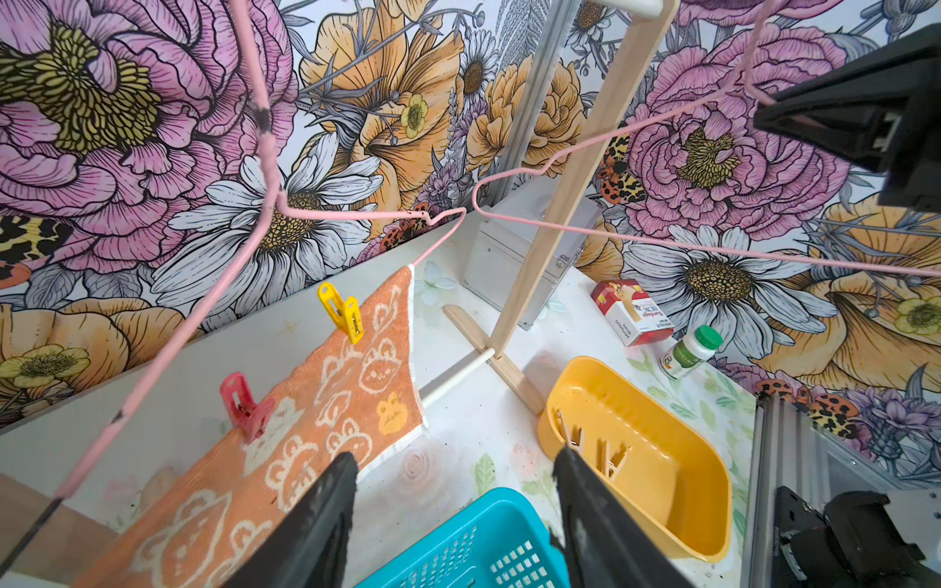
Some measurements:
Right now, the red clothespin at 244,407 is 6 inches from the gripper tips.
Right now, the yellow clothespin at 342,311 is 6 inches from the gripper tips.
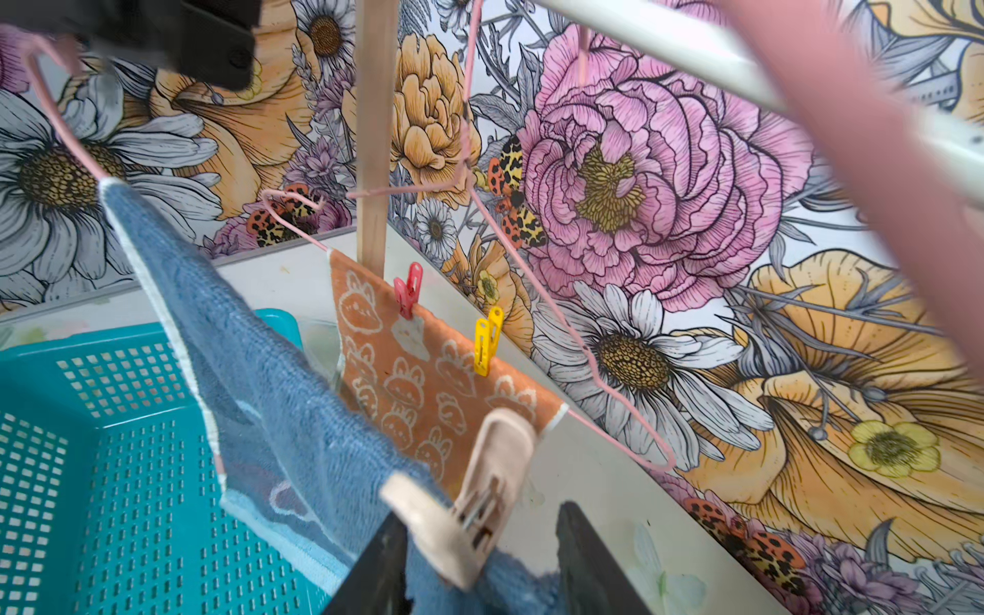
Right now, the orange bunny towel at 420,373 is 11 inches from the gripper tips.
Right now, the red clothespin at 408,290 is 9 inches from the gripper tips.
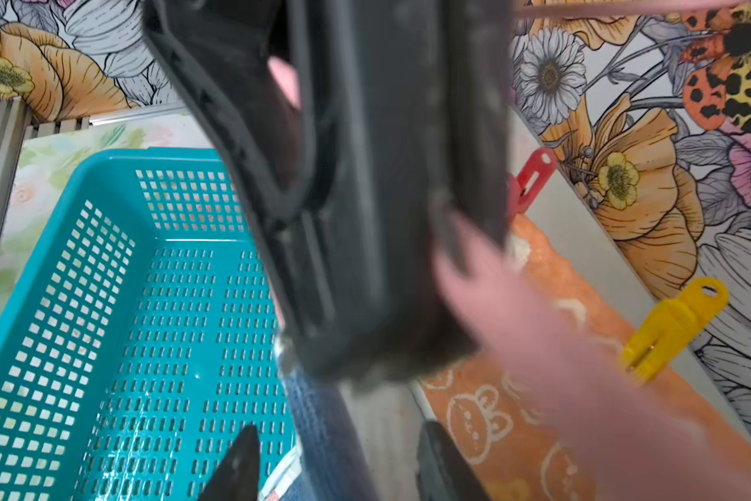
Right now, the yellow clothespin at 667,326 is 5 inches from the gripper tips.
